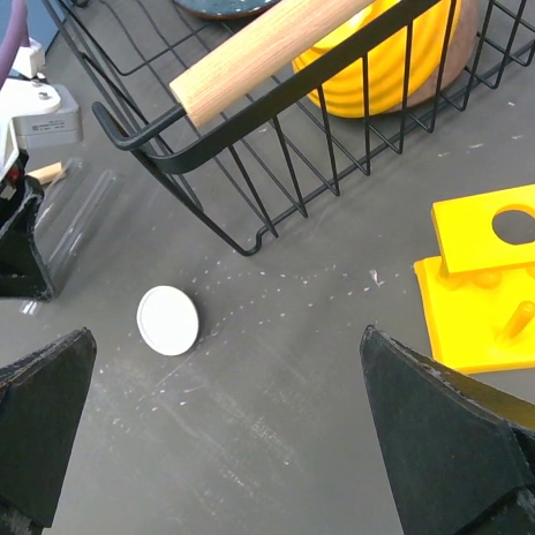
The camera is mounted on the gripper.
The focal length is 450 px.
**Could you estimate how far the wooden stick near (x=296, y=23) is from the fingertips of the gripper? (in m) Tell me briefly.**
The wooden stick near (x=296, y=23) is located 0.111 metres from the end effector's fingertips.

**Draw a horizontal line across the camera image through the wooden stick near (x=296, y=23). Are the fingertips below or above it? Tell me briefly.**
The fingertips appear below the wooden stick near (x=296, y=23) in the camera image.

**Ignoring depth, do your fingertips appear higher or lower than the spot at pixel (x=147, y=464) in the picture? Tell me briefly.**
In the picture, the fingertips appear higher than the spot at pixel (x=147, y=464).

